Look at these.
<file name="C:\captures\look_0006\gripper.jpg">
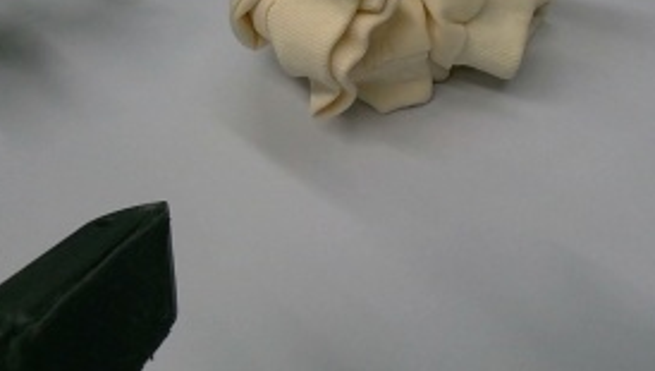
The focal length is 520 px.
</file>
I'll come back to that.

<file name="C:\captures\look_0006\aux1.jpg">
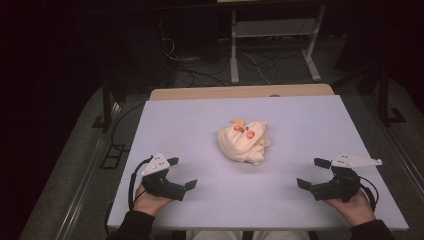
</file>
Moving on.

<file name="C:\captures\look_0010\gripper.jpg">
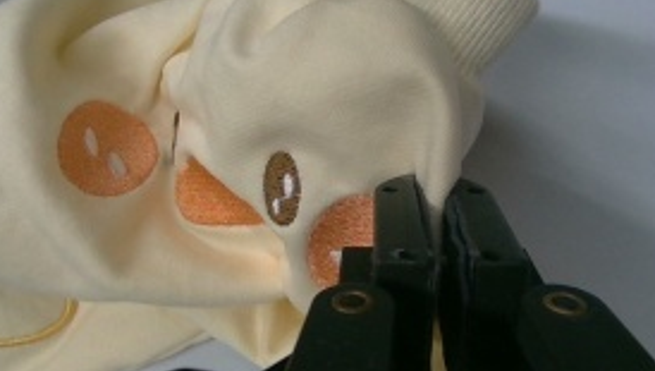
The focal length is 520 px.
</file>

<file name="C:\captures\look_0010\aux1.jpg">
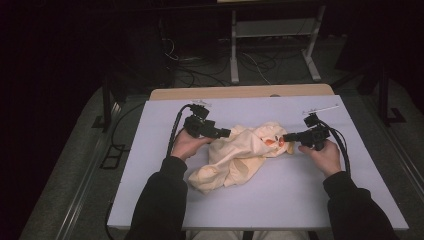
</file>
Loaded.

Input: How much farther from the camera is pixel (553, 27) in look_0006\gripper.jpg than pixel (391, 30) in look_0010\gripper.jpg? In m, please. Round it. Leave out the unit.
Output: 0.18
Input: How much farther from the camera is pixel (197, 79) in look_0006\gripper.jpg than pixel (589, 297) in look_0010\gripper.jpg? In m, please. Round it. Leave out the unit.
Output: 0.24
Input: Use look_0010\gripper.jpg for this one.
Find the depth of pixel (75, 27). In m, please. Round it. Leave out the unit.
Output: 0.17
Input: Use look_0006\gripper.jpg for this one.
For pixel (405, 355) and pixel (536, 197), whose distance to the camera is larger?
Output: pixel (536, 197)
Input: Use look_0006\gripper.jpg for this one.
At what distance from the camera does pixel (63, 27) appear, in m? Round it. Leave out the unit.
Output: 0.39
